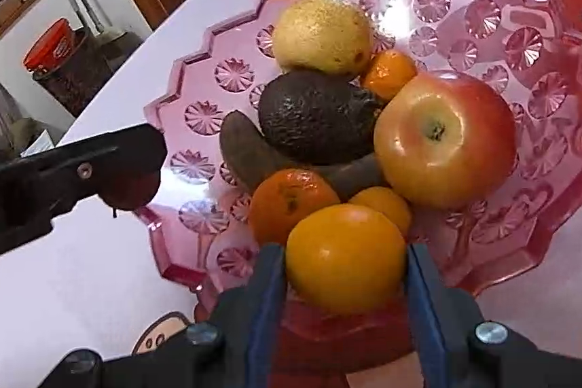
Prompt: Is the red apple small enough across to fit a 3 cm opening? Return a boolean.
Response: false

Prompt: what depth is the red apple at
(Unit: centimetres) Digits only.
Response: 18.2

